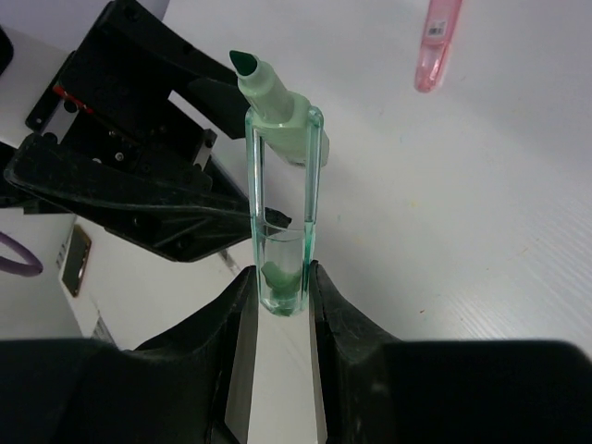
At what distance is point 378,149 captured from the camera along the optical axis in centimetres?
37.6

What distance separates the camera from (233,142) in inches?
19.88

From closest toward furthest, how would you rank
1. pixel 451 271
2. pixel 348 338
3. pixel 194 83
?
1. pixel 348 338
2. pixel 194 83
3. pixel 451 271

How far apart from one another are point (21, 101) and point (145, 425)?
8.10 inches

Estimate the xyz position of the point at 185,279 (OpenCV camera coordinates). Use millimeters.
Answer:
(-184, 90, 598)

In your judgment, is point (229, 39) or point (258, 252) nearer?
point (258, 252)

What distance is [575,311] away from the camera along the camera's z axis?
0.283 m

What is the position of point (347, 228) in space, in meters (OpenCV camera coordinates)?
(0.055, 0.004, 0.407)

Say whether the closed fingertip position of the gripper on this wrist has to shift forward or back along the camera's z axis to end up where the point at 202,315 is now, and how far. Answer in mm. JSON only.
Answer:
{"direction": "back", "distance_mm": 58}

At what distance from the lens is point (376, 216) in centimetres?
38.4

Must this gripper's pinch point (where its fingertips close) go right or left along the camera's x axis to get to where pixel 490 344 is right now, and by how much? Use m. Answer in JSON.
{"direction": "right", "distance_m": 0.023}

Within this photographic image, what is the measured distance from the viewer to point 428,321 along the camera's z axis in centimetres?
35.7

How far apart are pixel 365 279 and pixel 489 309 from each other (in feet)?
0.404

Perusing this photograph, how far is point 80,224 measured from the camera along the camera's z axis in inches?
31.69

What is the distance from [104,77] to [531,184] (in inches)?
12.36

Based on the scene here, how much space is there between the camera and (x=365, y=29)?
0.374 metres

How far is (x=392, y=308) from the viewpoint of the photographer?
0.380 m

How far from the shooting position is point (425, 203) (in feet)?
1.149

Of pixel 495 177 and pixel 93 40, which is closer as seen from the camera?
pixel 93 40

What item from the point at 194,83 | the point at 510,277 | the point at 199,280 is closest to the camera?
the point at 194,83

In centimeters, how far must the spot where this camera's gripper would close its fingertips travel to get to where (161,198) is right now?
7.3

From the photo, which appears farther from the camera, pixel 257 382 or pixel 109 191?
pixel 109 191

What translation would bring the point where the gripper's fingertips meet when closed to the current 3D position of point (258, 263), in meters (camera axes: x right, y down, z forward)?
(-0.011, -0.004, -0.002)

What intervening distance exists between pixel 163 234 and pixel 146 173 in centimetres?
3.6

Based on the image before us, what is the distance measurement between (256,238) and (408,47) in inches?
11.67

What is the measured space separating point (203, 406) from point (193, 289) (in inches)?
21.83

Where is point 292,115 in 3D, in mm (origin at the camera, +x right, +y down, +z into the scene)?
(-2, -37, 123)
